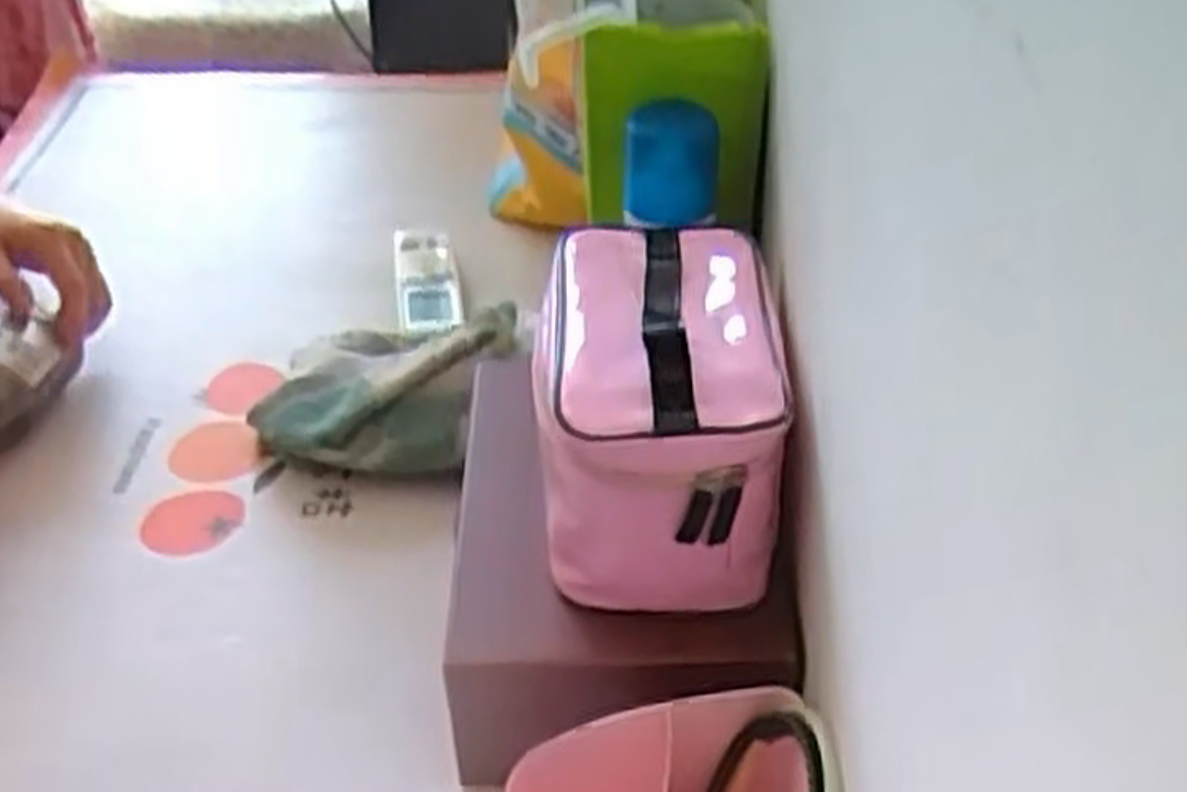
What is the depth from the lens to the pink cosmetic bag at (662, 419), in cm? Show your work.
Opposite edges: (662, 228), (662, 614)
True span across the line of sight ~ 20.5 cm
Span in the image = 614 - 228 = 386 px
Focal length ~ 1290 px
Depth = focal length * true span / span in the image = 1290 * 20.5 / 386 = 68.5 cm
